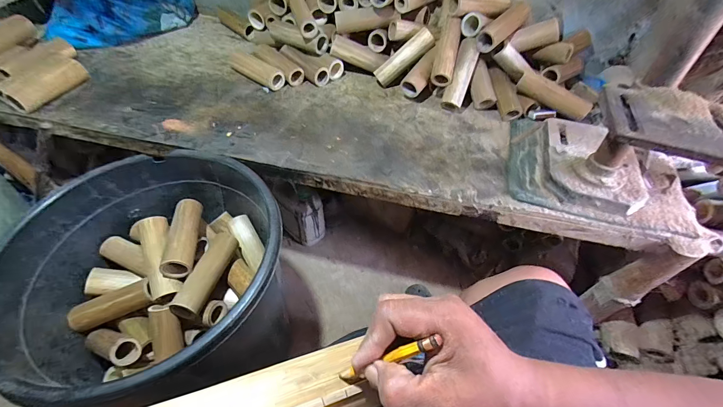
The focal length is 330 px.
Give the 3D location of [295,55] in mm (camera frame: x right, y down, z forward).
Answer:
(-191, -429, 956)

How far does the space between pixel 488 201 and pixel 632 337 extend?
0.55 metres

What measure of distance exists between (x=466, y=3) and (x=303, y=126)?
543mm

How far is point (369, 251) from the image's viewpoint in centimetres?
120.3

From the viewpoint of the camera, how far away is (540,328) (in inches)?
18.69

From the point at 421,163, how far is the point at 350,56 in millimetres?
421

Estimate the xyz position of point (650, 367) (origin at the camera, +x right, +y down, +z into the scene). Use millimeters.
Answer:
(724, 412, 831)

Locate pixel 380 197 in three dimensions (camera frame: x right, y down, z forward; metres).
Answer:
(0.040, -0.013, 0.710)

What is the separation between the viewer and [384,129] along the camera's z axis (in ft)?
2.68

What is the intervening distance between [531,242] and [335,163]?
609 millimetres

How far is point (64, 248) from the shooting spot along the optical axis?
0.68 m

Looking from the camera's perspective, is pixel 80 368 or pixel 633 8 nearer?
pixel 80 368

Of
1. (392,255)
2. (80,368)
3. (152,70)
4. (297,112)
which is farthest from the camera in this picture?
(392,255)

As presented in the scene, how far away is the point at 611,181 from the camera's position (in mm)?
626

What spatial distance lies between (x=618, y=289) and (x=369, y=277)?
67.4cm

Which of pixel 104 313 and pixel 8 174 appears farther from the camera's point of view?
pixel 8 174

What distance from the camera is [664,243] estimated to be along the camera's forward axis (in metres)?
0.61

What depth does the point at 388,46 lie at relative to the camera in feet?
3.08

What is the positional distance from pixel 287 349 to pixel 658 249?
831mm

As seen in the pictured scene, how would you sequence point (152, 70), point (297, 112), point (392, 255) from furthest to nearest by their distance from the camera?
point (392, 255) → point (152, 70) → point (297, 112)

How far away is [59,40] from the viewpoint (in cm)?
96.3

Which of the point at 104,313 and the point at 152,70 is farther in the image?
the point at 152,70

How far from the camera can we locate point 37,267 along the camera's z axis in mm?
633
